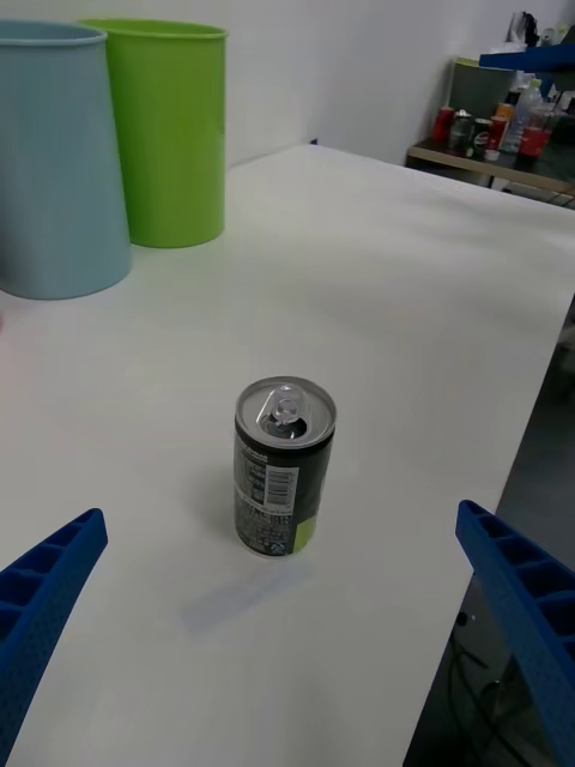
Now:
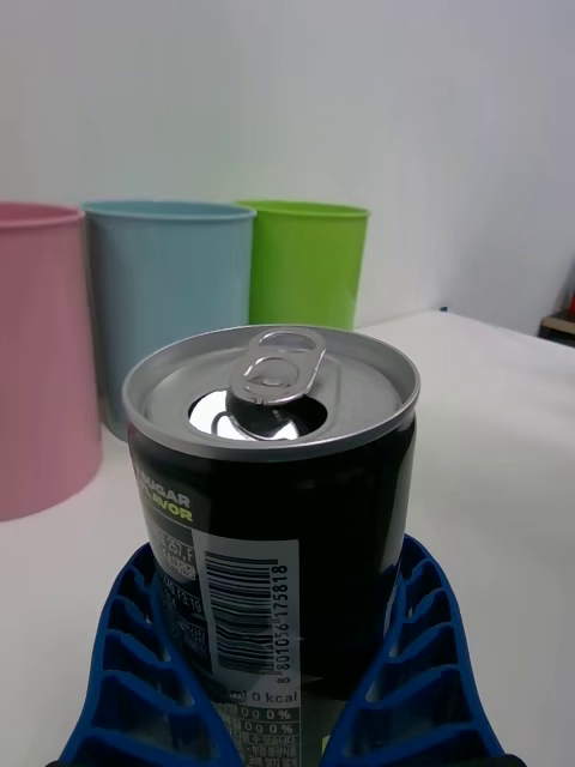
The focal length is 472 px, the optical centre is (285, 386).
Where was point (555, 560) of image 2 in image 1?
[400, 340]
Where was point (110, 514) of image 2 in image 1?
[26, 358]
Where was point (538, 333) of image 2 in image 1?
[404, 163]
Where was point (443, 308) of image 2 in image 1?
[313, 141]
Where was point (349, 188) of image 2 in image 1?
[202, 1]
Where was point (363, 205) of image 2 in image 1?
[220, 25]
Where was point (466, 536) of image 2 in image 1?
[335, 332]
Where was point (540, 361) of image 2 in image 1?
[400, 187]
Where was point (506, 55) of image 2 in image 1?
out of view
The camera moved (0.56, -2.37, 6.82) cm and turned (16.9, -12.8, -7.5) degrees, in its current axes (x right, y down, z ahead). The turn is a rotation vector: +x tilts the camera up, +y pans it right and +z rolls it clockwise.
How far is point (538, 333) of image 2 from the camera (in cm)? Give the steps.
Match in image 1: (404, 163)
Lens distortion: small
Without the rotation = (404, 163) rotated by (-16.9, 12.8, 7.5) degrees = (529, 328)
Disparity in x = 529 - 538 = -9 px, too small to triangulate
Depth ≈ 146.7 cm
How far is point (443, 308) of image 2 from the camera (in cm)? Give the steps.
Match in image 1: (313, 141)
Lens distortion: small
Without the rotation = (313, 141) rotated by (-16.9, 12.8, 7.5) degrees = (436, 304)
Disparity in x = 436 - 443 = -7 px, too small to triangulate
Depth ≈ 103.5 cm
